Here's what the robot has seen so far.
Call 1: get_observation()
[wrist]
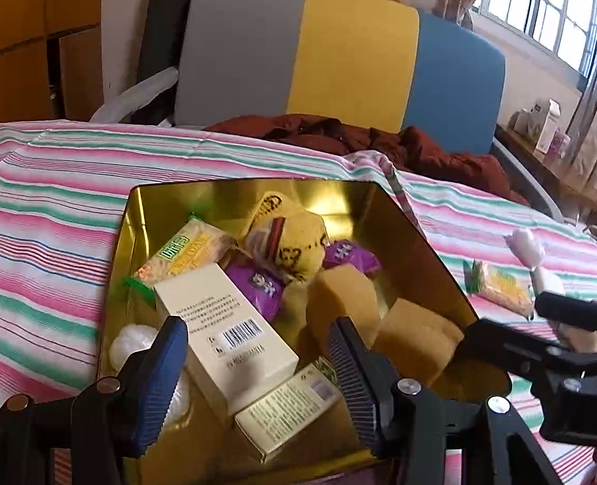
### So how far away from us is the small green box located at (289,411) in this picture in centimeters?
The camera is separated from the small green box located at (289,411) by 16.9 cm.

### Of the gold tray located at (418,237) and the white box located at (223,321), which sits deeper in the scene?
In terms of distance to the camera, between the gold tray located at (418,237) and the white box located at (223,321) the larger belongs to the gold tray.

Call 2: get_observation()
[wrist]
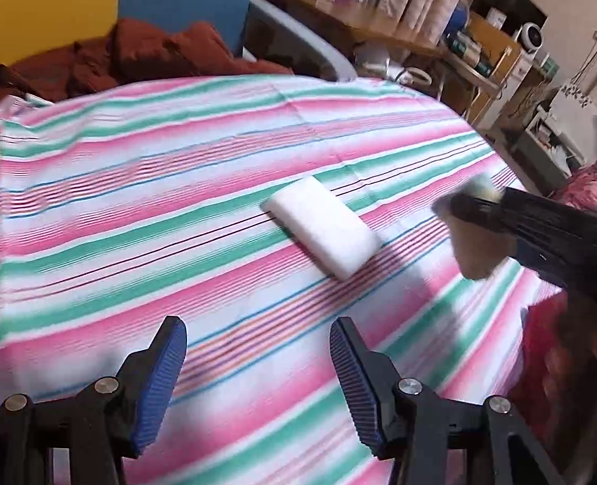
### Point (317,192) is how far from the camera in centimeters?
From the lens, point (317,192) is about 29.4 cm away.

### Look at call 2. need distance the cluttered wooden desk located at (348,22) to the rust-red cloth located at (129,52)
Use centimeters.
A string stretched from the cluttered wooden desk located at (348,22) to the rust-red cloth located at (129,52) would measure 60.9 cm.

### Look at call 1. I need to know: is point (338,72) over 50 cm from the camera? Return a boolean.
True

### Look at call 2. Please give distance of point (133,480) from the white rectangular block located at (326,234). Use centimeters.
The real-world distance between point (133,480) and the white rectangular block located at (326,234) is approximately 22.8 cm.

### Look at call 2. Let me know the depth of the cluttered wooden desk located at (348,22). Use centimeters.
The distance between the lens and the cluttered wooden desk located at (348,22) is 74.7 cm.

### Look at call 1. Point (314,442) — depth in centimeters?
Along the camera's viewing axis, point (314,442) is 18.9 cm out.

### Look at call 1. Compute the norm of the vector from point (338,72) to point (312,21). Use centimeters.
Point (338,72) and point (312,21) are 18.6 cm apart.

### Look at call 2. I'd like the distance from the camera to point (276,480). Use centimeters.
The depth of point (276,480) is 15.9 cm.

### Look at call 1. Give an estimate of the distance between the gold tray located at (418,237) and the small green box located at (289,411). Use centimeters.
The direct distance between the gold tray located at (418,237) and the small green box located at (289,411) works out to 20.4 cm.

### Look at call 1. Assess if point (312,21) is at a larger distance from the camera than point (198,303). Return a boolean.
True

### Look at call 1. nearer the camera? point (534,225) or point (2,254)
Comparing how far point (534,225) and point (2,254) are from the camera, the nearer is point (2,254).

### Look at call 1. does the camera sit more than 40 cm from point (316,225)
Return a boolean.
False

